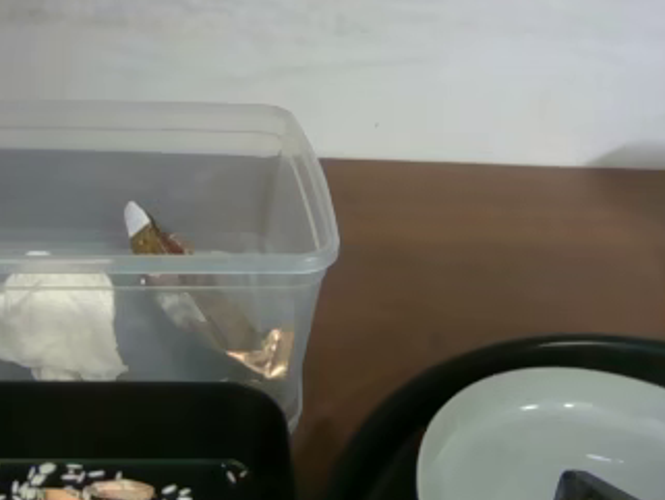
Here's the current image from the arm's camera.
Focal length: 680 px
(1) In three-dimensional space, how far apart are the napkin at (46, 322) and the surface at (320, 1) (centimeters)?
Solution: 40.0 centimeters.
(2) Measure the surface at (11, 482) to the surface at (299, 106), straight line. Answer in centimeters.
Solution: 42.4 centimeters.
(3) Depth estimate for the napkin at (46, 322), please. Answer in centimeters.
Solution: 27.3 centimeters.
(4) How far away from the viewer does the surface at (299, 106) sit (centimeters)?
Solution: 61.8 centimeters.
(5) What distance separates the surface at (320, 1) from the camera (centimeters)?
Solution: 57.4 centimeters.
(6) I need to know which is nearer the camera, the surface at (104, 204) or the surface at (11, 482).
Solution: The surface at (11, 482).
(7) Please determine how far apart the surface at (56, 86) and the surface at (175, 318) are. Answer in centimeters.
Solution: 38.3 centimeters.
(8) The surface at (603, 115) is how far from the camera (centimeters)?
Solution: 66.6 centimeters.
